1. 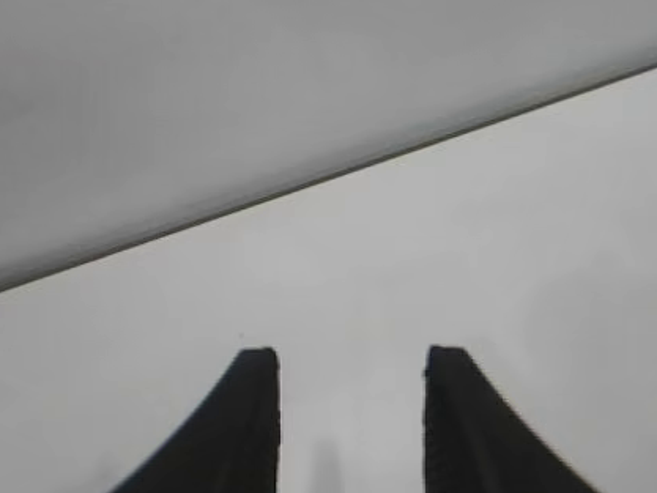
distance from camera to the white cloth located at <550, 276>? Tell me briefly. Looks like 11.4 inches.
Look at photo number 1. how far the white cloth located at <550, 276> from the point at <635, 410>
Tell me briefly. Just about 2.1 inches.
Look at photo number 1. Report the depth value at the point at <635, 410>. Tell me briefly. 10.5 inches, roughly.
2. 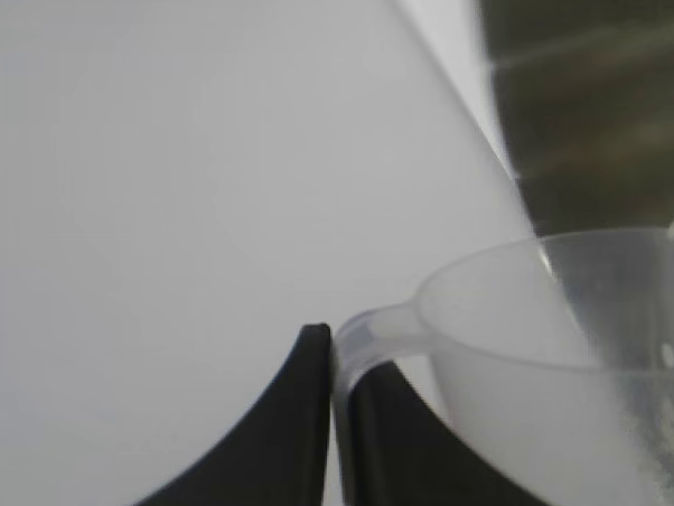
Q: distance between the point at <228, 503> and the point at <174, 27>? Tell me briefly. Close to 16.3 inches.
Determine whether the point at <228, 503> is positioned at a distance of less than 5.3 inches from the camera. Yep
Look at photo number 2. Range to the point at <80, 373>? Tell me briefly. Close to 15.6 inches.
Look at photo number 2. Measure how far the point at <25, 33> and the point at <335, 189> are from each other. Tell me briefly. Just about 9.7 inches.
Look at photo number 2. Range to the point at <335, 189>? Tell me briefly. The camera is 16.2 inches from the point at <335, 189>.
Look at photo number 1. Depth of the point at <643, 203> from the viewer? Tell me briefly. 12.0 inches.
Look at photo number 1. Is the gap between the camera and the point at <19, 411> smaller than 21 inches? Yep
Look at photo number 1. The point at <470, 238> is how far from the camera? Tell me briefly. It's roughly 11.6 inches from the lens.
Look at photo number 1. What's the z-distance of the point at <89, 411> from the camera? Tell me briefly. Looks like 10.4 inches.
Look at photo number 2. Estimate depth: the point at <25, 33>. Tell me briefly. That's 16.2 inches.
